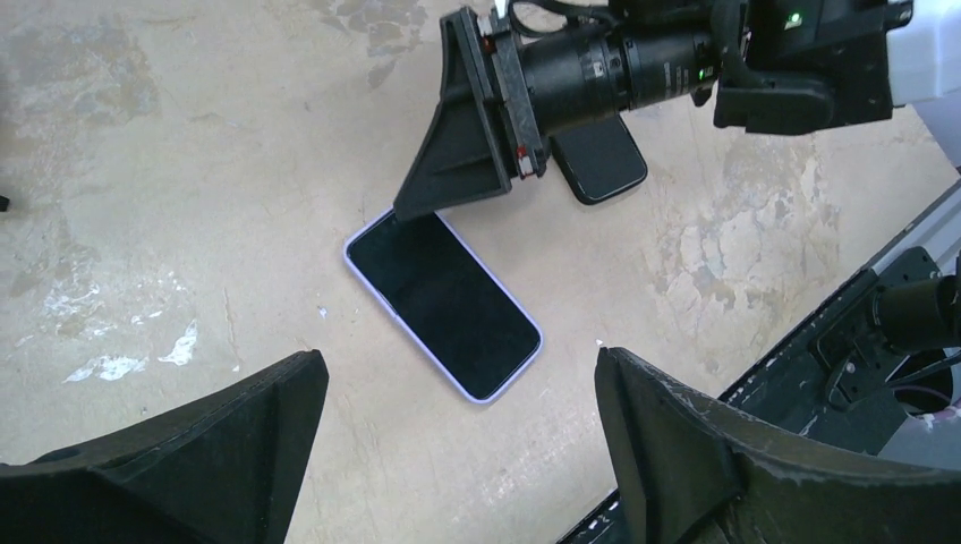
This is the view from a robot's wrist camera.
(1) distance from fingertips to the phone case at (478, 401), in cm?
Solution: Roughly 20 cm
